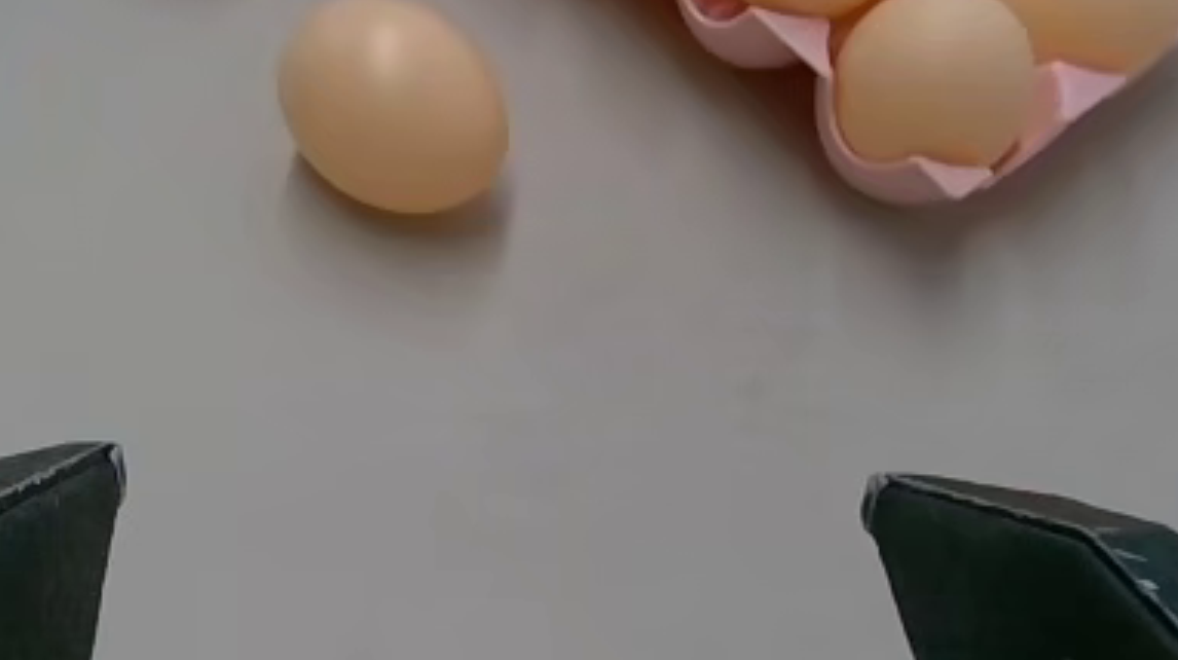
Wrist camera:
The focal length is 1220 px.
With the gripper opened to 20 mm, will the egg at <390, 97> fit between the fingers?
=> Nope.
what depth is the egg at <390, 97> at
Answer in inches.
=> That's 8.9 in.
